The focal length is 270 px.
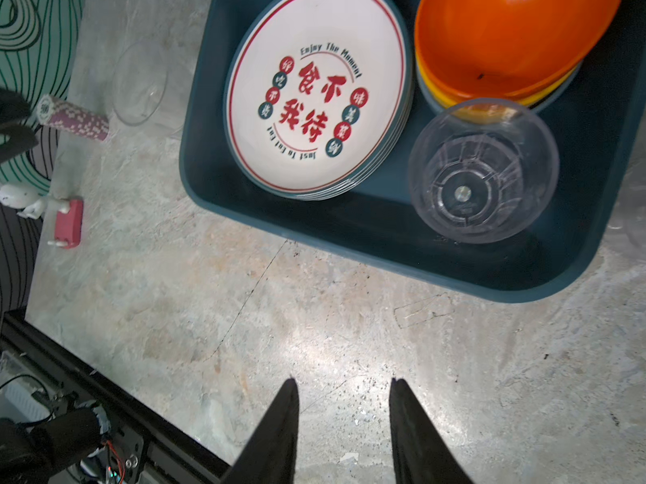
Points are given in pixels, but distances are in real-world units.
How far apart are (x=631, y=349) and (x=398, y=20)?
0.309 meters

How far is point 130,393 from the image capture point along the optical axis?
16.49 inches

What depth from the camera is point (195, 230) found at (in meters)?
0.377

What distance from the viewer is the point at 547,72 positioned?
0.514 ft

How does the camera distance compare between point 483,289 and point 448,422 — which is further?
point 448,422

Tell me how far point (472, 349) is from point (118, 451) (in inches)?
18.95

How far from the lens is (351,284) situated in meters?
0.286

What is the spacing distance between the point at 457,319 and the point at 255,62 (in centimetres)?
32.3

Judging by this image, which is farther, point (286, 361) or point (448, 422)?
point (286, 361)

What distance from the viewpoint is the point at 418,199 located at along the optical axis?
17.4cm

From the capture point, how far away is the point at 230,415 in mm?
345

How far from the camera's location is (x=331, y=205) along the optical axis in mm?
292

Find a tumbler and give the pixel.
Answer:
(483, 172)

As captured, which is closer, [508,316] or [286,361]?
[508,316]

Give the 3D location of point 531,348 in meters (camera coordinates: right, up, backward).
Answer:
(0.178, -0.085, -0.220)

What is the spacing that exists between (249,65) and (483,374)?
0.371 metres

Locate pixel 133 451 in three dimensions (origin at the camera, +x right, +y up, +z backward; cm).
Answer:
(-25.4, -26.5, -39.2)

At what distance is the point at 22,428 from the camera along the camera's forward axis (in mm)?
377
